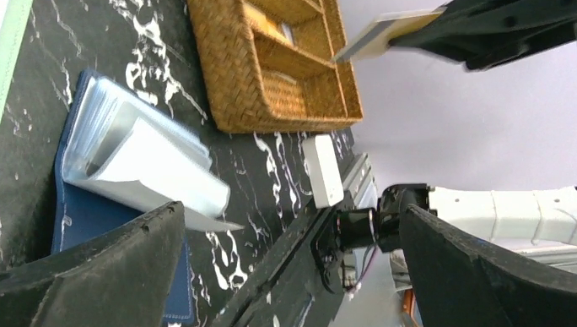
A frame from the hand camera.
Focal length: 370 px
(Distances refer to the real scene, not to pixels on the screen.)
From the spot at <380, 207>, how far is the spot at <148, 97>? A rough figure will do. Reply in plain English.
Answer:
About 37 cm apart.
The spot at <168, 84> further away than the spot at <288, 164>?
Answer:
no
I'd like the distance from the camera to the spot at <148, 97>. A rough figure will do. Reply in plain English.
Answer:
Estimated at 29 cm.
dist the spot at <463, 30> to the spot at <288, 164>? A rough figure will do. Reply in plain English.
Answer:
roughly 27 cm
